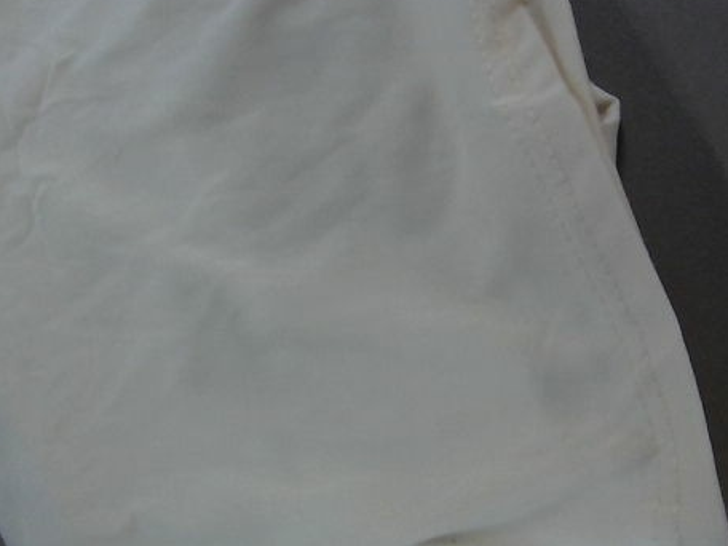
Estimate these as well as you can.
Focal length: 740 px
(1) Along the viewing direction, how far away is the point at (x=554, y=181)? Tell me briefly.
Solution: Roughly 0.202 m.
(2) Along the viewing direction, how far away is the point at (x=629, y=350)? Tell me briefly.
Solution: Approximately 0.199 m.
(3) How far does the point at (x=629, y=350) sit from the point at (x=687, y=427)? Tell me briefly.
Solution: Looks like 0.025 m.
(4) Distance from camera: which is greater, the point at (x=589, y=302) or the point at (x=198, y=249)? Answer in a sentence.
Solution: It's the point at (x=198, y=249).
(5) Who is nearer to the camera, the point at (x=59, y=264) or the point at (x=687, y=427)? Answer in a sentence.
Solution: The point at (x=687, y=427) is closer.
